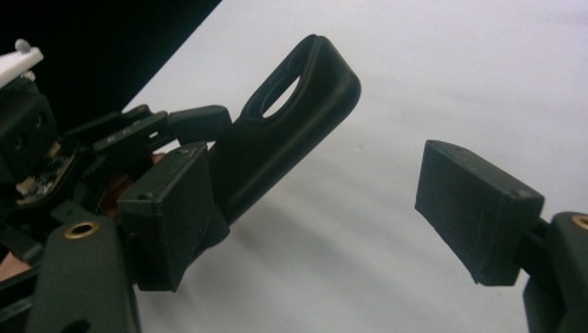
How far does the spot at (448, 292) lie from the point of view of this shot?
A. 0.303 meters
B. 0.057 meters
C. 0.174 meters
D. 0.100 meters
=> C.
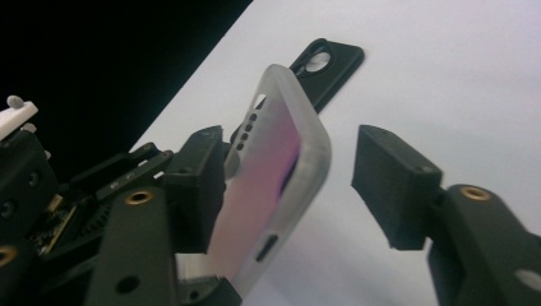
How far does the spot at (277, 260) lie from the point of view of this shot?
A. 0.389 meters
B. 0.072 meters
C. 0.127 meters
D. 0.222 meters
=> D.
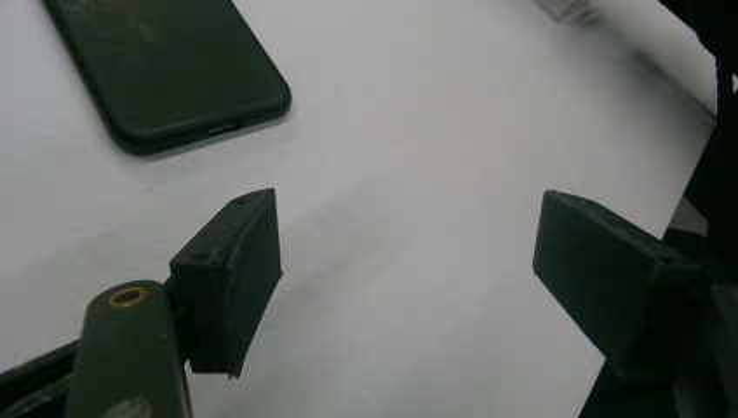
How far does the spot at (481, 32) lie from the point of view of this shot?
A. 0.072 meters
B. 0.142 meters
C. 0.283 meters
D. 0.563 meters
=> C.
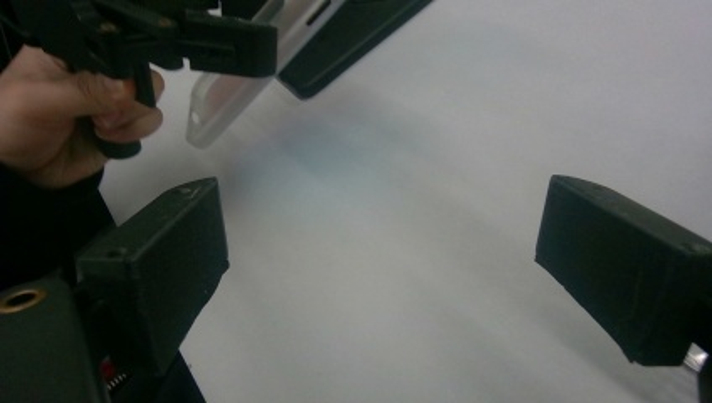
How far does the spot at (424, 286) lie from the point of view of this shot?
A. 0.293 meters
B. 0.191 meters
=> B.
